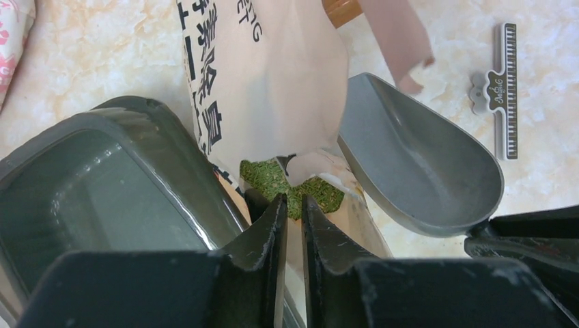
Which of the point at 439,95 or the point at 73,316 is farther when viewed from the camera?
the point at 439,95

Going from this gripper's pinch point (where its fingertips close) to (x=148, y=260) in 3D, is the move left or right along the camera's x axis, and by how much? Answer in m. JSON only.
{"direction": "left", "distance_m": 0.017}

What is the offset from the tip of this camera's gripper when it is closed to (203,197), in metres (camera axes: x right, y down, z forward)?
(-0.088, 0.013, 0.135)

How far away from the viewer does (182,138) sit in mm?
297

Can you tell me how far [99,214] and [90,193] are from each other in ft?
0.097

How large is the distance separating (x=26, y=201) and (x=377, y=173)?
1.326 feet

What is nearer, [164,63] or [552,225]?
[552,225]

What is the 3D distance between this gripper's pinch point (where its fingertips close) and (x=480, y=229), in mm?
106

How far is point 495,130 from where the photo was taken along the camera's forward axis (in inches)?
12.71

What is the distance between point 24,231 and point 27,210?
0.024 m

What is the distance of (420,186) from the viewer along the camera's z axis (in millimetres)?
198

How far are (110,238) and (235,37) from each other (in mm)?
362

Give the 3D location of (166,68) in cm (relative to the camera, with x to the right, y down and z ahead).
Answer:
(-15.8, -11.8, 36.4)

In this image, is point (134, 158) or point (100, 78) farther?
point (100, 78)

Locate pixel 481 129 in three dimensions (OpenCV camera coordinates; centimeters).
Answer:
(20.8, -3.8, 32.4)

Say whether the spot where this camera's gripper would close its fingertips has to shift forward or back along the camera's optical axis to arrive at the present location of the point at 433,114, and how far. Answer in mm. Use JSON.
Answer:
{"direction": "forward", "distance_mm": 59}

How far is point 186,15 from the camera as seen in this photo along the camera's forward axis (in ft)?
0.548

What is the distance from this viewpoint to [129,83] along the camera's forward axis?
37.0cm

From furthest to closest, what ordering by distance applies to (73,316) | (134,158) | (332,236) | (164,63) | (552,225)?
(164,63) > (134,158) > (552,225) > (332,236) > (73,316)

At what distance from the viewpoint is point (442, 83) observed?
1.077 feet

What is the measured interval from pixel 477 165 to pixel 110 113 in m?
0.296

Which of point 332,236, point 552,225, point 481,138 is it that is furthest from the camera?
point 481,138

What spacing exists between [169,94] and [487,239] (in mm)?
355

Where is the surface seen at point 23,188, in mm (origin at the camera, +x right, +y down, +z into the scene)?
(-303, 28, 326)

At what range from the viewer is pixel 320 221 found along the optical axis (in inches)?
4.09

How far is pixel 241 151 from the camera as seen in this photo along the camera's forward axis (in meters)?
0.129

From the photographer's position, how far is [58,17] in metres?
0.378
